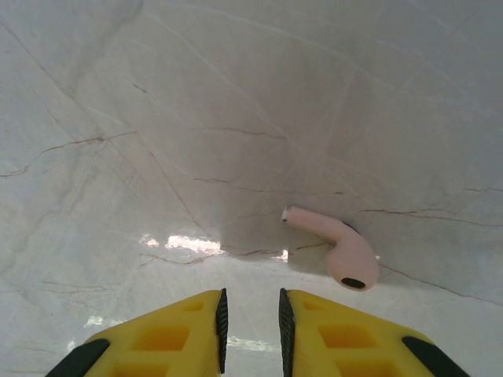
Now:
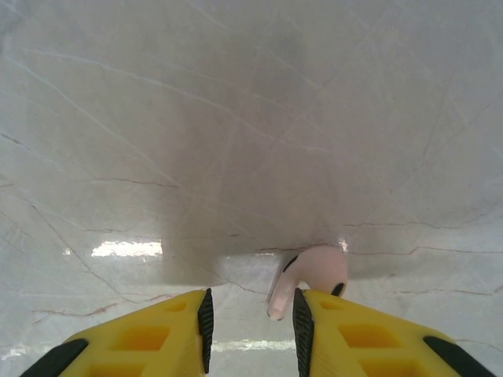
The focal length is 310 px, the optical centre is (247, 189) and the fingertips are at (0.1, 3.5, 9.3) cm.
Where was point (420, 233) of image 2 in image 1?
out of view
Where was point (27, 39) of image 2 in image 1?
out of view
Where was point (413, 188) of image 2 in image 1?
out of view
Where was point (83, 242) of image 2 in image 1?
[190, 190]
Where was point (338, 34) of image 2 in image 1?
out of view
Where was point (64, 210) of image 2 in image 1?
[176, 158]
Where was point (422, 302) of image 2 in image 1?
out of view
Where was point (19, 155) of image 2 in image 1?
[144, 103]
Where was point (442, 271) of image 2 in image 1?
out of view
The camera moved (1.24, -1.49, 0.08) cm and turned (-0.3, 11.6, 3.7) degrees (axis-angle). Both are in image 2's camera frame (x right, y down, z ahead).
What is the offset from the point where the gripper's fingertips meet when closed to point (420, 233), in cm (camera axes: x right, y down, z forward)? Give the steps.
Match in image 1: out of view, so can't triangulate
Depth ≈ 9.7 cm
Right of the camera = (x - centre x) × depth / focal length = (420 - 247) × 9.7 / 310 = 5.4 cm
Down from the camera = (y - centre y) × depth / focal length = (233 - 189) × 9.7 / 310 = 1.4 cm
From the fingertips = (right, down, depth) - fingertips = (5.4, 1.4, 9.7) - (0.1, 3.5, 9.3) = (5.3, -2.1, 0.4) cm
Between the fingers? no
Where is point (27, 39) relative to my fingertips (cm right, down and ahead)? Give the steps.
Match in image 1: out of view, so can't triangulate
Depth ≈ 7.7 cm
Right of the camera = (x - centre x) × depth / focal length = (27 - 247) × 7.7 / 310 = -5.5 cm
Down from the camera = (y - centre y) × depth / focal length = (39 - 189) × 7.7 / 310 = -3.7 cm
From the fingertips = (right, down, depth) - fingertips = (-5.5, -3.7, 7.7) - (0.1, 3.5, 9.3) = (-5.6, -7.2, -1.6) cm
Between the fingers? no
